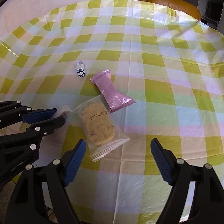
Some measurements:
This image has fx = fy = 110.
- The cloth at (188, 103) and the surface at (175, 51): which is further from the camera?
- The surface at (175, 51)
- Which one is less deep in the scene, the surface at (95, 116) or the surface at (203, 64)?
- The surface at (95, 116)
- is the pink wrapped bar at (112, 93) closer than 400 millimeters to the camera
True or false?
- True
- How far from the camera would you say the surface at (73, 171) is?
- Approx. 77 millimeters
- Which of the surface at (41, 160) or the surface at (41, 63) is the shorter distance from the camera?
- The surface at (41, 160)
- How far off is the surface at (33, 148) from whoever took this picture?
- Approx. 82 millimeters
